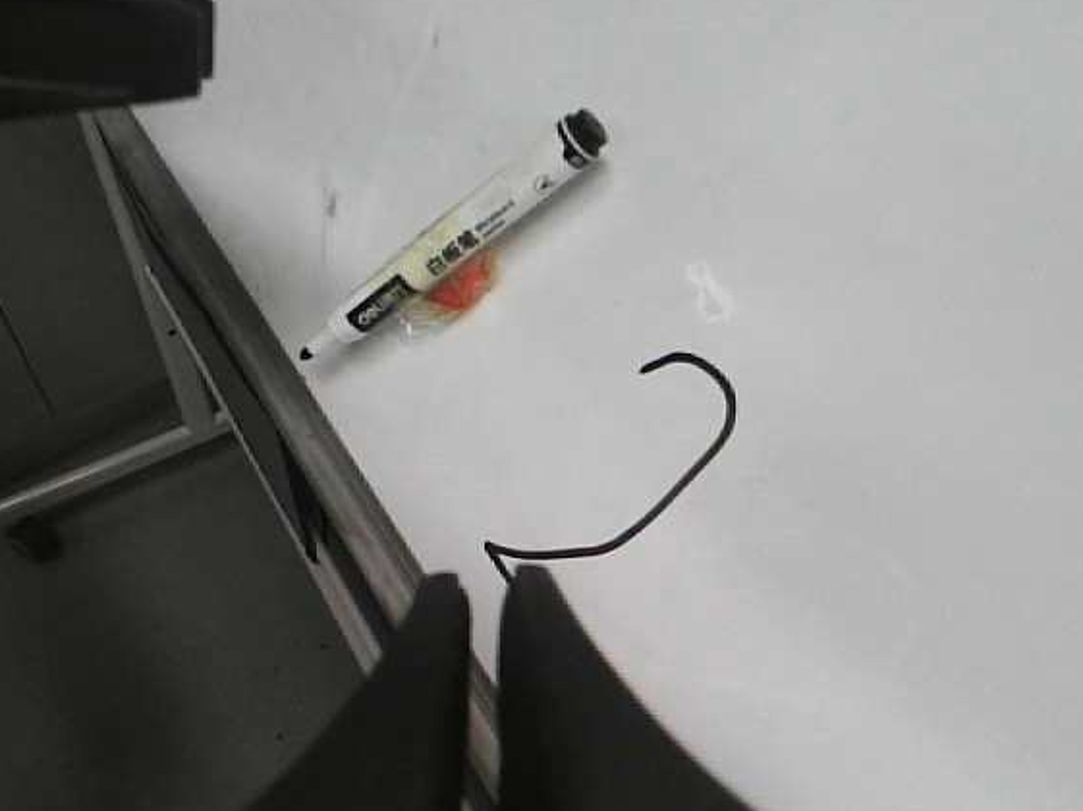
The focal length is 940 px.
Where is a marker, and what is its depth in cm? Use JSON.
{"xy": [564, 151], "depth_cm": 27.8}
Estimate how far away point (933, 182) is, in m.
0.24
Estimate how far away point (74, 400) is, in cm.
125.4
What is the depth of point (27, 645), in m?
1.25
